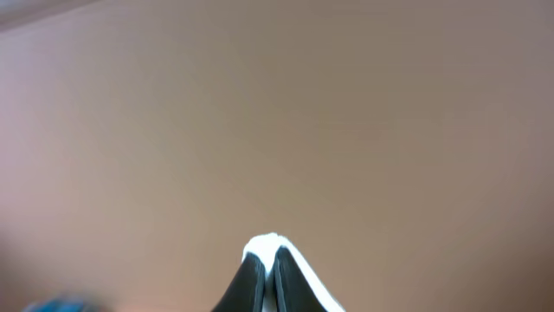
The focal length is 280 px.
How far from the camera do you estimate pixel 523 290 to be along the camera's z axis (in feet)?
1.538

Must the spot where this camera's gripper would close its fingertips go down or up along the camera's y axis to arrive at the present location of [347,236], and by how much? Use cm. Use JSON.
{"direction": "down", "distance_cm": 11.3}

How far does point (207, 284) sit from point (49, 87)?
521mm

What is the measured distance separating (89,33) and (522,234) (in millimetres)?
786

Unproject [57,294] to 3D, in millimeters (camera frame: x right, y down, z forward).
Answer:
(-663, 425, 850)

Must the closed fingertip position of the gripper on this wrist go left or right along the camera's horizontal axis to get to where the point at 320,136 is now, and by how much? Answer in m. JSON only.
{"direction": "right", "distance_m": 0.076}

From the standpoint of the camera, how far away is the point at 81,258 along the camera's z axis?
2.364ft

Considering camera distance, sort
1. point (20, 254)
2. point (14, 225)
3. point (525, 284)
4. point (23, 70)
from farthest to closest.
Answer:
point (20, 254) > point (14, 225) > point (23, 70) > point (525, 284)

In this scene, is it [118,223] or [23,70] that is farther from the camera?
[118,223]

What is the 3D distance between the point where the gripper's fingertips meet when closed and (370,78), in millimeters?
386

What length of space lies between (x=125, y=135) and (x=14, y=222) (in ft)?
1.624

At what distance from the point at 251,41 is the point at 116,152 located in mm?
339

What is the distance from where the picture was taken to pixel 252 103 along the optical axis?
0.461 m

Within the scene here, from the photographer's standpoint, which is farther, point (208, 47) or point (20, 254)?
point (20, 254)

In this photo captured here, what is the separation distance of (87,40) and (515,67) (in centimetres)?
66.5

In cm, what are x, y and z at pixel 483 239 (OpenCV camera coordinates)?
(34.6, 14.0, 46.1)

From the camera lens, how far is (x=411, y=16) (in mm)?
390

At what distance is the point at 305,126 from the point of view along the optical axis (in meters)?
0.458

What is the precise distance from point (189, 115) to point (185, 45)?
4.50 inches

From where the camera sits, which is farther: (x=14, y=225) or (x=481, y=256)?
(x=14, y=225)

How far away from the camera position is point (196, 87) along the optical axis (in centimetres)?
46.9

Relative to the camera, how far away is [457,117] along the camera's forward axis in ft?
1.364

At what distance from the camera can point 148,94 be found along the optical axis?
48.8 cm

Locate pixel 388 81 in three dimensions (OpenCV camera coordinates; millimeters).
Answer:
(170, -109, 418)

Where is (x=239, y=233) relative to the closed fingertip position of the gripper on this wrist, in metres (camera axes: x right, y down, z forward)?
(-0.070, 0.123, 0.469)

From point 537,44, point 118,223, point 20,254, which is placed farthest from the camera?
point 20,254

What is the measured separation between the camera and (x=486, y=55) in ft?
1.271
